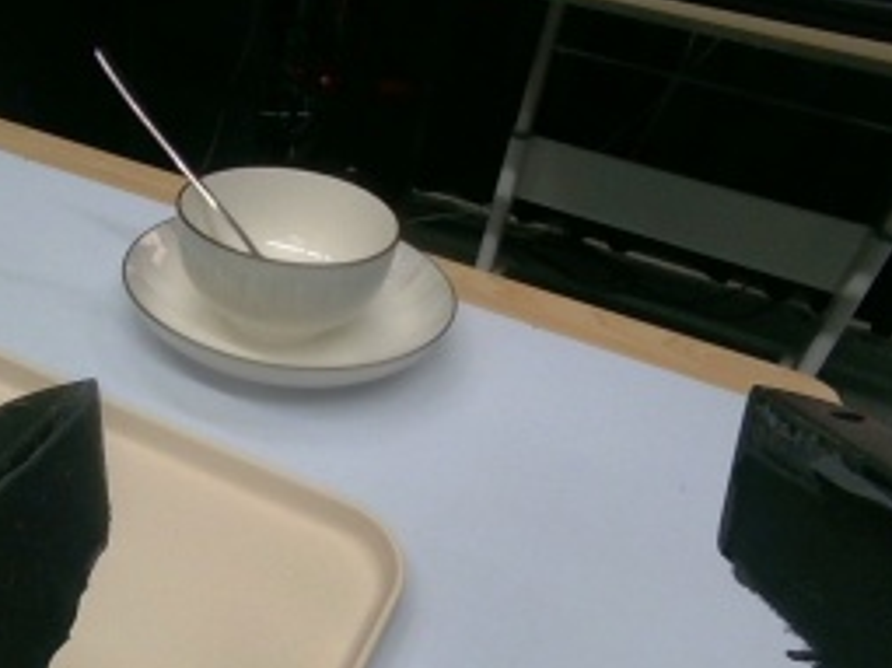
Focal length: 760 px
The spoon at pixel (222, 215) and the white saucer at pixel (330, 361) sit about 0.10 m from each other.
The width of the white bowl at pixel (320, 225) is 0.10 m.
